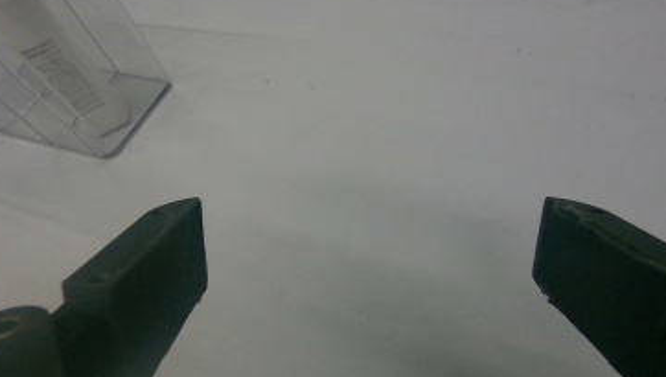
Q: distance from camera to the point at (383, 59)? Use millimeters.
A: Around 207 millimeters.
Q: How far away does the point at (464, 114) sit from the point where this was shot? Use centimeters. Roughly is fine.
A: Looks like 18 centimeters.
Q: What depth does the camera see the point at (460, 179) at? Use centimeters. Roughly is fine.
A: Close to 16 centimeters.
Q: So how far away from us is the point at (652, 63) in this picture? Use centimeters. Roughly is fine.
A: 18 centimeters from the camera.
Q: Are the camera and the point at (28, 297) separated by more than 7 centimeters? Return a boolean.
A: true
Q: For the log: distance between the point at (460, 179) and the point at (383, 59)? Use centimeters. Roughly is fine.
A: Looks like 8 centimeters.
